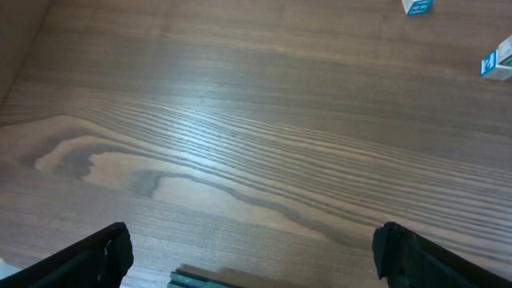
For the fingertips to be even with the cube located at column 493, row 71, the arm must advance 30 centimetres.
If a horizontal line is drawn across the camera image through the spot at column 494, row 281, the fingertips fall above it.
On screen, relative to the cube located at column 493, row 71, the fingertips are lower.
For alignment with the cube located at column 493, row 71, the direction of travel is right.
